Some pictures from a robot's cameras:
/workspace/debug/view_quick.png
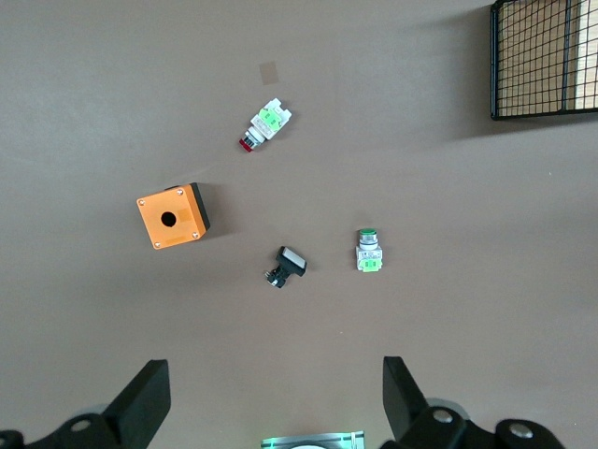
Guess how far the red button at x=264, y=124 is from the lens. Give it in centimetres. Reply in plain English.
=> Maybe 51.5 centimetres.
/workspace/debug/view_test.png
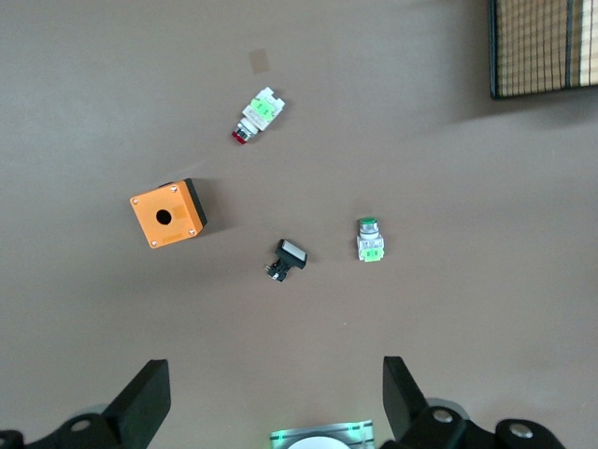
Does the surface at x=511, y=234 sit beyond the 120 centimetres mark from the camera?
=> No
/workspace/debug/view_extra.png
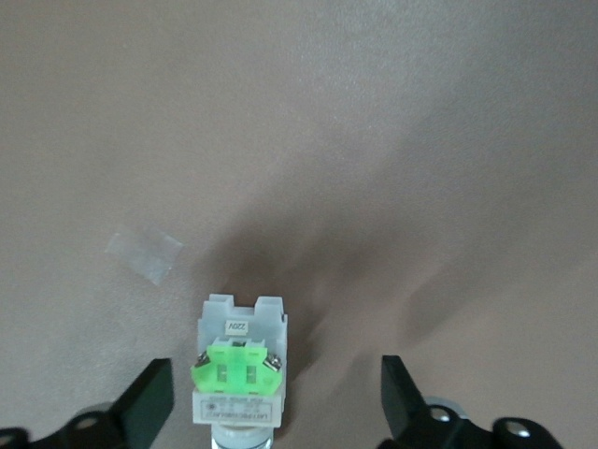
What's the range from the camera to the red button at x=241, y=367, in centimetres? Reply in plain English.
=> About 14.6 centimetres from the camera.
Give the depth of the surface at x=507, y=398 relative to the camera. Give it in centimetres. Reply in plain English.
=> It's about 17.3 centimetres away.
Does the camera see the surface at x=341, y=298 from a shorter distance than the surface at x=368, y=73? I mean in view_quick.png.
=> No
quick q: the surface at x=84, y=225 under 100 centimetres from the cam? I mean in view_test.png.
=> Yes
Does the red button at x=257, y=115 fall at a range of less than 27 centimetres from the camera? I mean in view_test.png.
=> No
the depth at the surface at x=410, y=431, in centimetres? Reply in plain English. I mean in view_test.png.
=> About 9.9 centimetres.
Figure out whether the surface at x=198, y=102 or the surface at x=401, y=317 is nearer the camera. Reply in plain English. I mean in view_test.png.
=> The surface at x=198, y=102 is nearer.
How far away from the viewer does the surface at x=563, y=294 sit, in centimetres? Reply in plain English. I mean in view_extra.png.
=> I'd estimate 16.5 centimetres.
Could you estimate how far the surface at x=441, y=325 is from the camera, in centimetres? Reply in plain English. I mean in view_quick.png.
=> 62.7 centimetres or so.
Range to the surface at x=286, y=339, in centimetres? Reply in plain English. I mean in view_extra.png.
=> That's 15.8 centimetres.
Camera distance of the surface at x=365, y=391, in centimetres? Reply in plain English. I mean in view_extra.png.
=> 17.4 centimetres from the camera.
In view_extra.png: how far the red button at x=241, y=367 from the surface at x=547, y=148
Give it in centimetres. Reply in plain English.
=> Approximately 16.0 centimetres.
